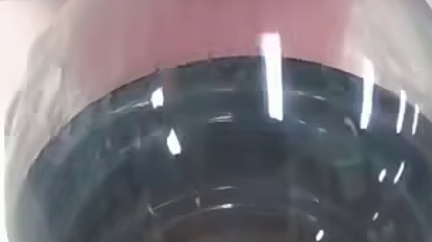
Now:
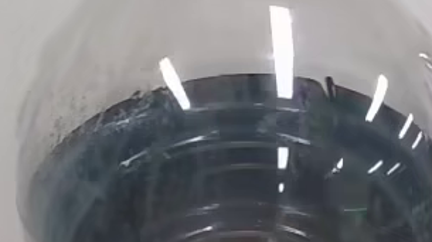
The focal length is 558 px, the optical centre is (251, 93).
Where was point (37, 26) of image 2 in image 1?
out of view
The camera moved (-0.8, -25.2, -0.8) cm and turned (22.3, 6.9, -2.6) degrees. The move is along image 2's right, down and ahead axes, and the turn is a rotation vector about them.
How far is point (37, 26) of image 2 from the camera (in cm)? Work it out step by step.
In image 1: out of view, so can't triangulate
Depth by eye: about 29.9 cm
